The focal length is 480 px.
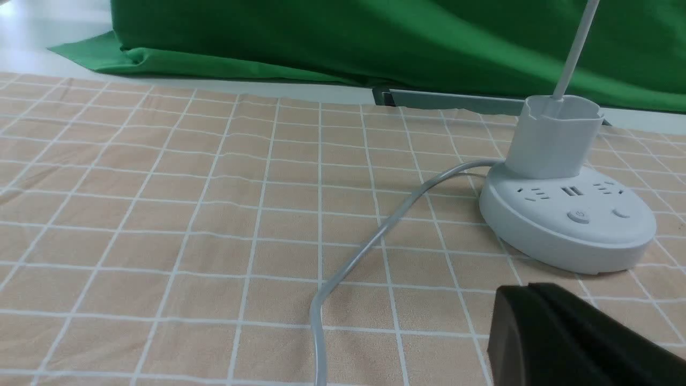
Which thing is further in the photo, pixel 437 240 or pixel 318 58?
pixel 318 58

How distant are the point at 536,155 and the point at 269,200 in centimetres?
22.7

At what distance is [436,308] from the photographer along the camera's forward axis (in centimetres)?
32.3

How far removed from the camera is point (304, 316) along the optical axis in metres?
0.304

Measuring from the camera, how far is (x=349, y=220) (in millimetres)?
391

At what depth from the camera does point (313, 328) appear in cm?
29.6

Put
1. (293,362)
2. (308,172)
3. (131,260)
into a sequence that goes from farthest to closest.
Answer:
1. (308,172)
2. (131,260)
3. (293,362)

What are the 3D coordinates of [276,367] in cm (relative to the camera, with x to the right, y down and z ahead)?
(-3.8, 9.5, 27.3)

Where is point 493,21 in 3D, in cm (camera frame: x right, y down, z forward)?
(18.3, -21.9, 59.8)

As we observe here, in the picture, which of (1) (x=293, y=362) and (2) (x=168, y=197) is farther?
(2) (x=168, y=197)

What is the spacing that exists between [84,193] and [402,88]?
0.399m

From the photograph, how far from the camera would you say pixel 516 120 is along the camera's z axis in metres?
0.587

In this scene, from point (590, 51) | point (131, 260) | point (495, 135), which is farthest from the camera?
point (590, 51)

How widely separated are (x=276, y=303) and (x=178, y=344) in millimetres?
63

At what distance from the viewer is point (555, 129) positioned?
392mm

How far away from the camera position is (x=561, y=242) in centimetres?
36.1

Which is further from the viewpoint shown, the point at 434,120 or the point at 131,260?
the point at 434,120

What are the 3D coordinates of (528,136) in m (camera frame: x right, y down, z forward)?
(0.153, -0.052, 0.405)

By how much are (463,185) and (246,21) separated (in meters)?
0.330

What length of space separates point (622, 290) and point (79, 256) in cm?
38.5

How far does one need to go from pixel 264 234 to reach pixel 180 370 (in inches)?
4.87

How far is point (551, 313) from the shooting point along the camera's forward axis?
0.100m

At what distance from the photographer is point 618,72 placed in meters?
0.648
